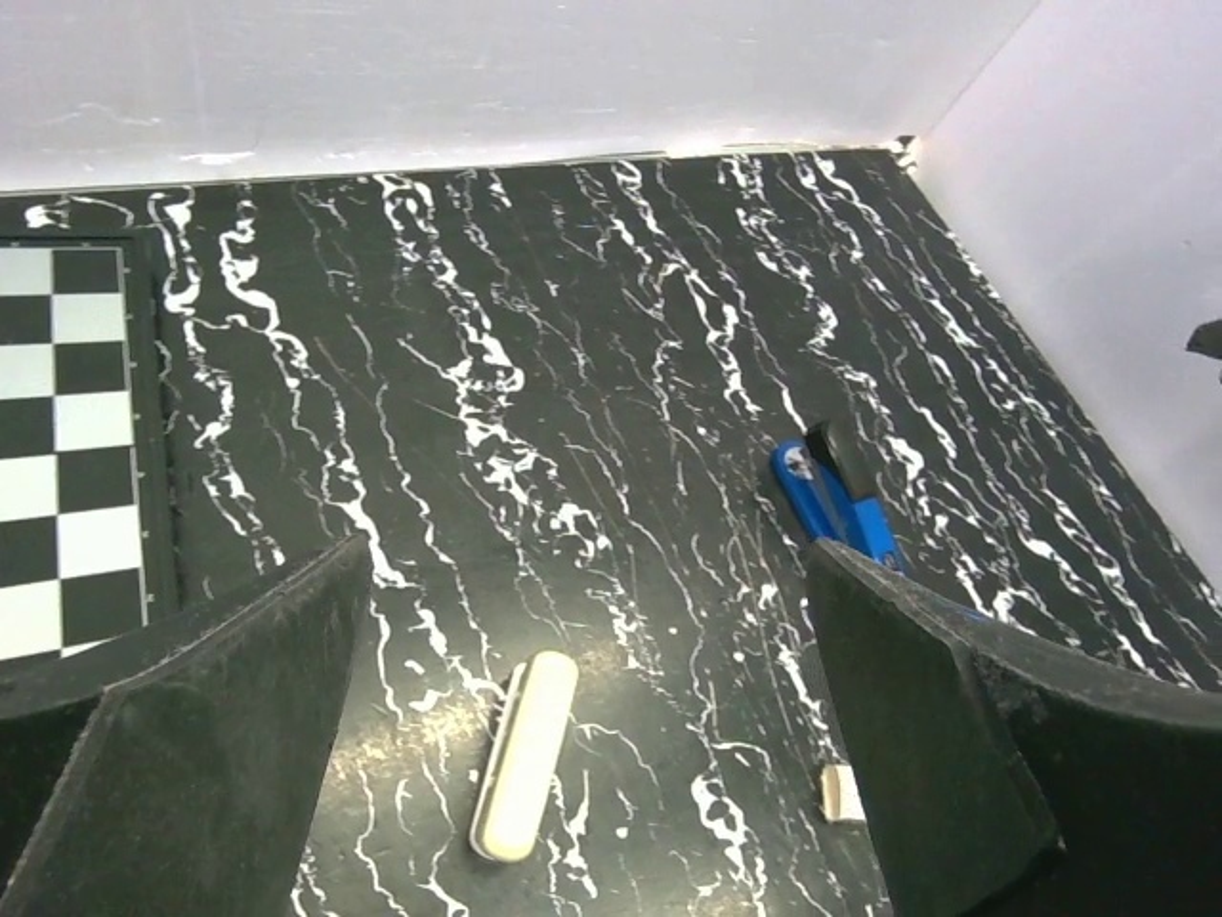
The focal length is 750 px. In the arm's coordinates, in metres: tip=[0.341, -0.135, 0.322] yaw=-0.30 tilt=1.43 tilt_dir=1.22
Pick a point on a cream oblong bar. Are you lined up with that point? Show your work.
Cream oblong bar: at (531, 725)
Where the gripper would land if it went straight down: (397, 779)
Error right in the image ≈ 0.060 m
Error up in the image ≈ 0.023 m
Image right, in the arm's axes = (cos(yaw), sin(yaw)) = (cos(-0.30), sin(-0.30)) = (0.955, -0.296)
Image up, in the arm's axes = (-sin(yaw), cos(yaw)) = (0.296, 0.955)
Move = error right × image right + error up × image up = 0.060 × (0.955, -0.296) + 0.023 × (0.296, 0.955) = (0.064, 0.004) m
New position = tip + move = (0.341, -0.135) + (0.064, 0.004) = (0.405, -0.131) m
Length of the move = √(0.064² + 0.004²) = 0.064 m
Lined up (within 0.02 m)? 0.064 ≥ 0.02, so no
